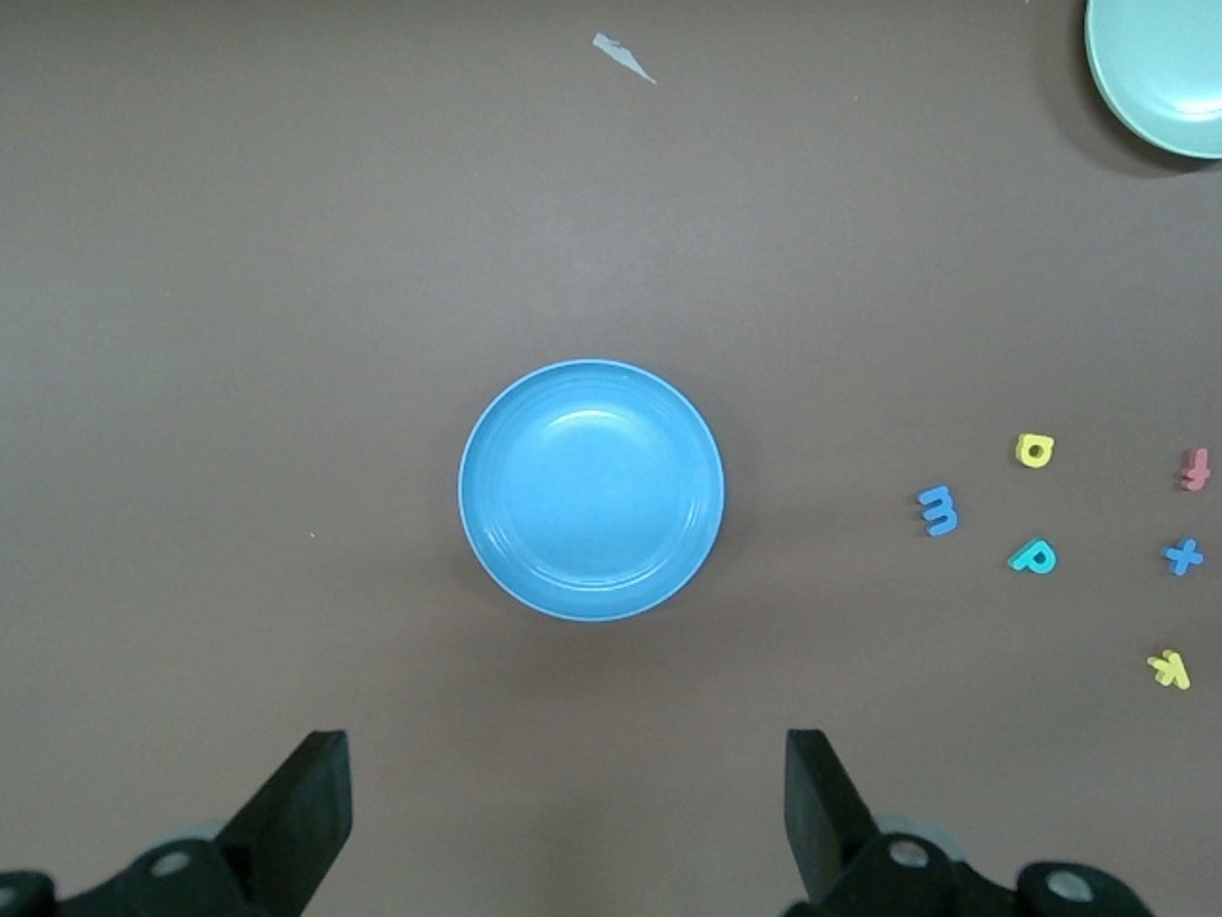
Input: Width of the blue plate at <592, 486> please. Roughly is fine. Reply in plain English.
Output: Edge to edge, the blue plate at <592, 486> spans 196mm.
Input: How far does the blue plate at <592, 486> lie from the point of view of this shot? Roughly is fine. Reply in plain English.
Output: From where the picture was taken, the blue plate at <592, 486> is about 568mm away.
